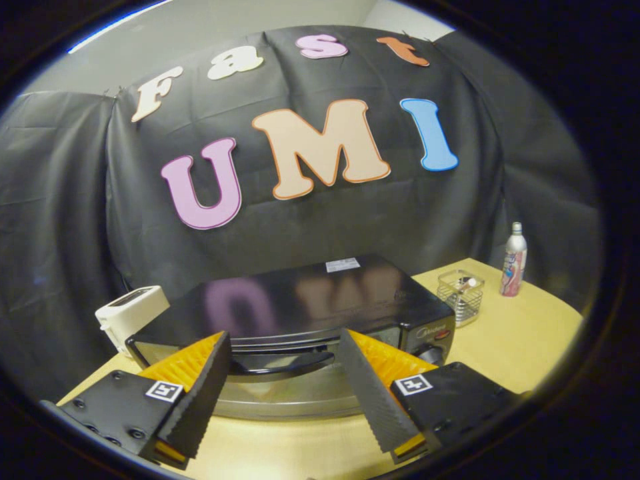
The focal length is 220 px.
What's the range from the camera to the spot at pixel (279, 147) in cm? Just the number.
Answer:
58.0
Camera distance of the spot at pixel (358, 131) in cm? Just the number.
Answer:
57.7
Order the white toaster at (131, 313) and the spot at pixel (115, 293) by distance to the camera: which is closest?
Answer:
white toaster at (131, 313)
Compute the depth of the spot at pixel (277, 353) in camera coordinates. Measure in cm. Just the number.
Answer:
14.6
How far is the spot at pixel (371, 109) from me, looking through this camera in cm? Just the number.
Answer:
56.3
